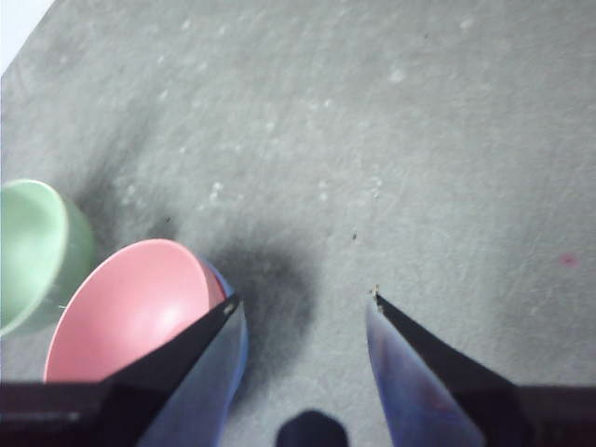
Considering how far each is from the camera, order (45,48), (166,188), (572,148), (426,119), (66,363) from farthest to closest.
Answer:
(45,48)
(166,188)
(426,119)
(572,148)
(66,363)

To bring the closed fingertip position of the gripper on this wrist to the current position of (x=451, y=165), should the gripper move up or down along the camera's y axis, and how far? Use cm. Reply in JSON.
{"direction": "up", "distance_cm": 7.5}

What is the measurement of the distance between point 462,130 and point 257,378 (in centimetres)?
27.5

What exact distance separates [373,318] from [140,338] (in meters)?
0.293

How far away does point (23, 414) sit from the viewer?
53 millimetres

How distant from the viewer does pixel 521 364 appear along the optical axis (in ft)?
0.912

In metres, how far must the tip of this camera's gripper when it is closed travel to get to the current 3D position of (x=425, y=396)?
0.054

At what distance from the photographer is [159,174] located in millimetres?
492

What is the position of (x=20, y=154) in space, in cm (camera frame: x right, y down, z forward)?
(-42.1, -10.1, 62.4)

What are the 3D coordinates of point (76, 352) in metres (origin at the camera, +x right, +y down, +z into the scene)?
(-0.173, 0.098, 0.319)

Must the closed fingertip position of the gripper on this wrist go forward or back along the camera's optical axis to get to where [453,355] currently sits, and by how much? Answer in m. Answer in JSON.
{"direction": "back", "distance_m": 0.041}

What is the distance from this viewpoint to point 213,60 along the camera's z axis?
0.556 meters

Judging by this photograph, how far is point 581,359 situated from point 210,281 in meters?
0.246

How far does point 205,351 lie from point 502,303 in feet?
0.864

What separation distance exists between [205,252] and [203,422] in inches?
13.05

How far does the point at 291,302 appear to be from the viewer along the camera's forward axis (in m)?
0.359

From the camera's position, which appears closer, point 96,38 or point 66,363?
point 66,363

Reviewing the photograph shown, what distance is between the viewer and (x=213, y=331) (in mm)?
101

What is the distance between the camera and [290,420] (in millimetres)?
316

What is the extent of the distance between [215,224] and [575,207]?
0.313 meters

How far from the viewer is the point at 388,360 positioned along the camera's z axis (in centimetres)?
10.8

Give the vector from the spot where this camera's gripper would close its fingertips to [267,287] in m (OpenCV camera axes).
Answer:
(-0.034, 0.032, 0.240)

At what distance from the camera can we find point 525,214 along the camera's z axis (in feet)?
1.052

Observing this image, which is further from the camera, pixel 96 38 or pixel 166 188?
pixel 96 38

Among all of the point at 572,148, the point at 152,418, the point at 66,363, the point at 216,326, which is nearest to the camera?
the point at 152,418

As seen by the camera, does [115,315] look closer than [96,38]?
Yes

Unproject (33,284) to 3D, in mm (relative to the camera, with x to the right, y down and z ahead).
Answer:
(-287, 66, 444)
